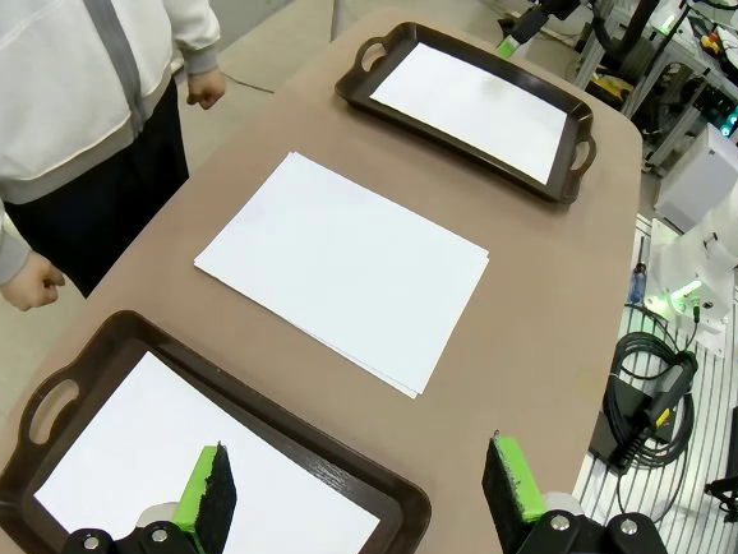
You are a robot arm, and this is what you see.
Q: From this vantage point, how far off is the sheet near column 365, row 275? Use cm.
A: 53.5 centimeters
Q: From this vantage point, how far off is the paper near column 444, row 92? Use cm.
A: 68.6 centimeters
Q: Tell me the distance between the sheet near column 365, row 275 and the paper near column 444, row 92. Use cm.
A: 37.6 centimeters
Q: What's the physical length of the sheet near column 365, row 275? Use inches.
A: 11.6 inches
